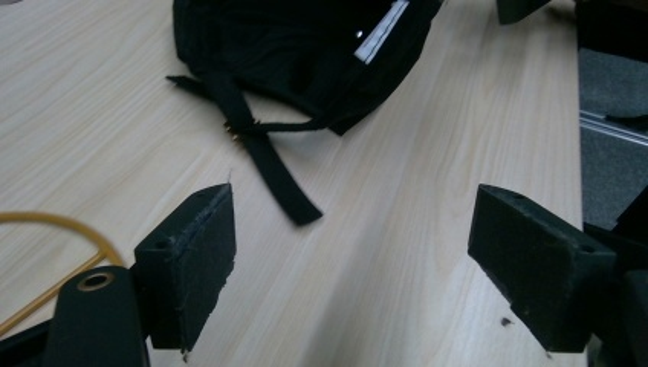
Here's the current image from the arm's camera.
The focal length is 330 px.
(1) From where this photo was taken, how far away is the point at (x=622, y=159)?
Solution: 44.0 inches
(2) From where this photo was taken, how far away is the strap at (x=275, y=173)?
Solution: 8.0 inches
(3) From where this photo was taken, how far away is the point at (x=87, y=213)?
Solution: 7.3 inches
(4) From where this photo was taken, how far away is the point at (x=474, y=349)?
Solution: 5.9 inches
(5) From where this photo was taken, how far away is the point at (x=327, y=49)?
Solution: 10.5 inches
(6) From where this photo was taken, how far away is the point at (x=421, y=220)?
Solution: 7.4 inches
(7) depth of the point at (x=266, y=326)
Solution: 6.1 inches
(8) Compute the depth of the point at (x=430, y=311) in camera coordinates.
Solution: 6.3 inches
